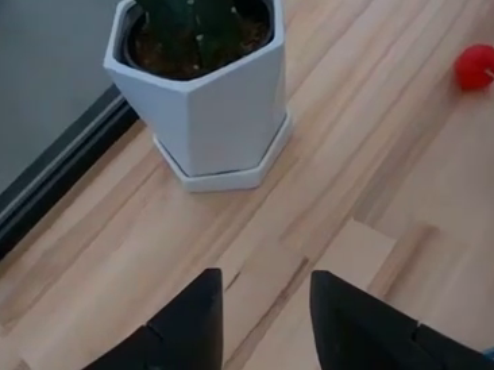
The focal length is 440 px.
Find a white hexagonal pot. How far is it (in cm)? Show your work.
Location: (216, 116)
Opposite edges: (119, 88), (283, 77)
Size in pixels = √((283 − 119)² + (88 − 77)²) = 164 px
Real size ≈ 12.1 cm
Distance = focal length × real size ÷ size in pixels = 440 × 12.1 ÷ 164 = 32.5 cm
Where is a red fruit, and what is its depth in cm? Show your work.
Location: (481, 60)
Opposite edges: (462, 52), (492, 82)
Size in pixels = √((492 − 462)² + (82 − 52)²) = 42 px
Real size ≈ 3.7 cm
Distance = focal length × real size ÷ size in pixels = 440 × 3.7 ÷ 42 = 38.8 cm
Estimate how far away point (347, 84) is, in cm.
44.1
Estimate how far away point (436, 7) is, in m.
0.472
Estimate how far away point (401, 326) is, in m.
0.074
